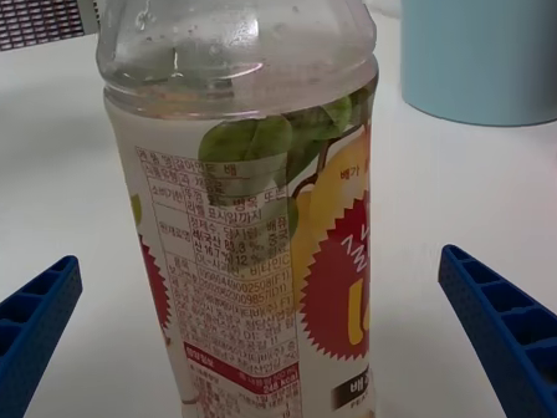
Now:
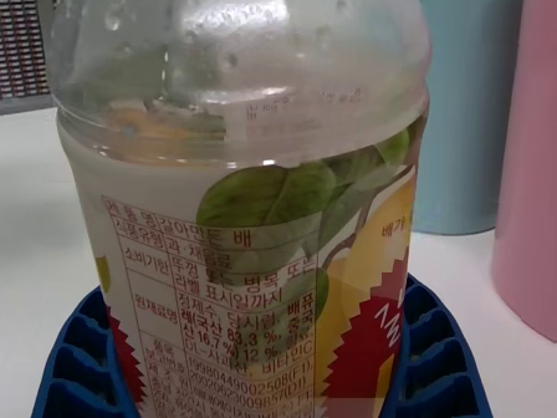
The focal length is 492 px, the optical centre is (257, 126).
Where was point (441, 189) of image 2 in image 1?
[503, 73]
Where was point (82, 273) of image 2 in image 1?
[118, 174]
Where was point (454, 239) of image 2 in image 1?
[517, 129]
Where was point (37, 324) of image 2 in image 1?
[74, 220]
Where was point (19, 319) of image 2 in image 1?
[56, 216]
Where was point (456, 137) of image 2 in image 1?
[522, 10]
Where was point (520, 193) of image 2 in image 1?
out of view
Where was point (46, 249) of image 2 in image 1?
[81, 155]
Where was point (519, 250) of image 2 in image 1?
out of view
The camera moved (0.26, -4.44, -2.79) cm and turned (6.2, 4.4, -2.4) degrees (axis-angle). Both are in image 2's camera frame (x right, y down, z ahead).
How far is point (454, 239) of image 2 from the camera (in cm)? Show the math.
Match in image 1: (517, 129)
Lens distortion: small
Corrected for the turn = (517, 129) rotated by (-6.2, -4.4, 2.4) degrees = (471, 191)
Disparity in y = 191 - 239 = -48 px
Pixels from centre = 191 - 126 = 65 px
Depth = (focal length * move down - pixels from centre * move ahead) / disparity = (492 * (-4.44) - 65 * (-2.79)) / (-48) = (-2184.48 - (-181.35)) / (-48) = -2003.13 / (-48) = 41.7 cm
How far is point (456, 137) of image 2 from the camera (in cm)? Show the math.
Match in image 1: (522, 10)
Lens distortion: small
Corrected for the turn = (522, 10) rotated by (-6.2, -4.4, 2.4) degrees = (474, 78)
Disparity in y = 78 - 137 = -59 px
Pixels from centre = 78 - 126 = -48 px
Depth = (focal length * move down - pixels from centre * move ahead) / disparity = (492 * (-4.44) - (-48) * (-2.79)) / (-59) = (-2184.48 - 133.92) / (-59) = -2318.4 / (-59) = 39.3 cm
